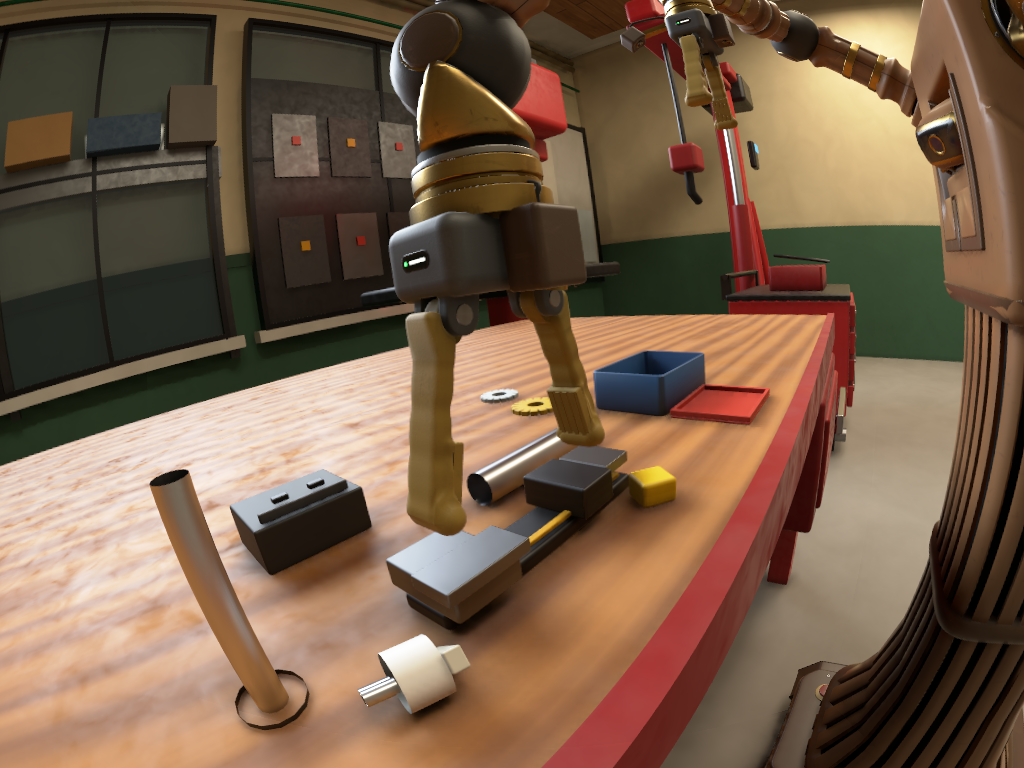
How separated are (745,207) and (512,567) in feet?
10.089

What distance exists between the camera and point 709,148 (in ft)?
13.935

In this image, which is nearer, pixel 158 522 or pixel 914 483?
pixel 158 522

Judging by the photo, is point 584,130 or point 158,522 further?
point 584,130

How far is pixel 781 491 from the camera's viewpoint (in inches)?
11.72

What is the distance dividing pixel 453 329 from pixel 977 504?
1.851 ft

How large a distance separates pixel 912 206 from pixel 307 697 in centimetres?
516.1

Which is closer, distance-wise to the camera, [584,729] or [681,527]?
[584,729]

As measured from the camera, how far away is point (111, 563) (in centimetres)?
25.3

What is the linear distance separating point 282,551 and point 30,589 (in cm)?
25.1

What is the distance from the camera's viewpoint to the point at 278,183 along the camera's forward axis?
248.1 cm

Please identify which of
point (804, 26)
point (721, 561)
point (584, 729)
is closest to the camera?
point (584, 729)

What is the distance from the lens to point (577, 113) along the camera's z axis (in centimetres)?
509.8

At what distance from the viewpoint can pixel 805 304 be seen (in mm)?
1864

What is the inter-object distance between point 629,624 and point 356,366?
104.4 cm

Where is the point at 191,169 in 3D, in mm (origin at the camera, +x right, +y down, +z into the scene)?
(-1857, -1243, 2043)

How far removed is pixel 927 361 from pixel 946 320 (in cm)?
45.3

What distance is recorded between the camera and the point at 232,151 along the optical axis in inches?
91.23

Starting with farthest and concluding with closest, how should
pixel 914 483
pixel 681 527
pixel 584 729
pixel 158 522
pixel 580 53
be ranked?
1. pixel 580 53
2. pixel 914 483
3. pixel 158 522
4. pixel 681 527
5. pixel 584 729

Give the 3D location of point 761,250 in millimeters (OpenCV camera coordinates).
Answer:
(2167, -1160, 3522)

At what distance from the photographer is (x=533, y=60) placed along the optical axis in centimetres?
214.9

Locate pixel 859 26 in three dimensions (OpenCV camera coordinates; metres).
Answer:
(3.458, -3.557, 2.693)

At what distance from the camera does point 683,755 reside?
0.724m
